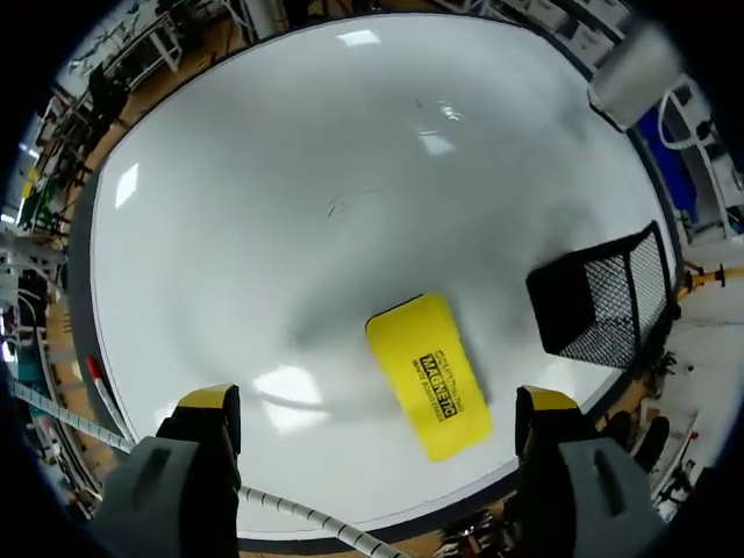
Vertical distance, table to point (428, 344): 2.3 centimetres
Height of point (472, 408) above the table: 2.6 centimetres
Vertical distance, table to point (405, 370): 2.3 centimetres
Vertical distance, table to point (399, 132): 0.0 centimetres
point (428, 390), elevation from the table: 2.5 centimetres
